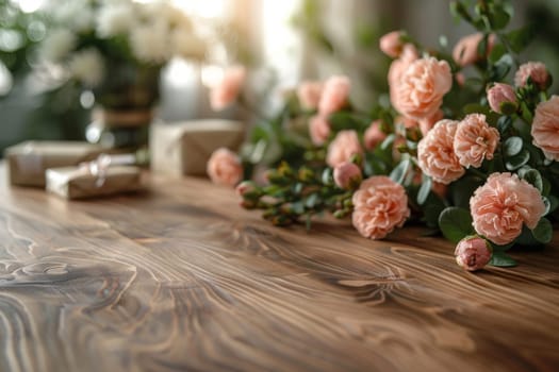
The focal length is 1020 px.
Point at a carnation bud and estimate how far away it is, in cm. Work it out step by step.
Pixel: (473, 253)
Edge pixels: (456, 259), (490, 246)
Apparent size = sqrt((490 - 456)^2 + (259 - 246)^2) = 36 px
Actual size: about 3.1 cm
Distance from the camera = focal length * actual size / apparent size = 1020 * 3.1 / 36 = 87.8 cm
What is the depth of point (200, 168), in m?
1.33
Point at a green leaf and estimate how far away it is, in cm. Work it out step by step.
Pixel: (456, 223)
Edge pixels: (446, 208), (463, 237)
Apparent size = sqrt((463 - 446)^2 + (237 - 208)^2) = 34 px
Actual size: about 3.0 cm
Distance from the camera = focal length * actual size / apparent size = 1020 * 3.0 / 34 = 90.0 cm
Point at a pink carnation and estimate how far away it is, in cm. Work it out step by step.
Pixel: (505, 207)
Edge pixels: (474, 222), (539, 191)
Apparent size = sqrt((539 - 474)^2 + (222 - 191)^2) = 72 px
Actual size: about 6.1 cm
Distance from the camera = focal length * actual size / apparent size = 1020 * 6.1 / 72 = 86.4 cm
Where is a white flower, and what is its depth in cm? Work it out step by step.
Pixel: (151, 43)
Edge pixels: (138, 26), (166, 61)
Apparent size = sqrt((166 - 138)^2 + (61 - 26)^2) = 45 px
Actual size: about 5.9 cm
Distance from the camera = focal length * actual size / apparent size = 1020 * 5.9 / 45 = 133.7 cm
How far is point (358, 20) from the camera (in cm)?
136.1
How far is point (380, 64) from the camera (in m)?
1.35
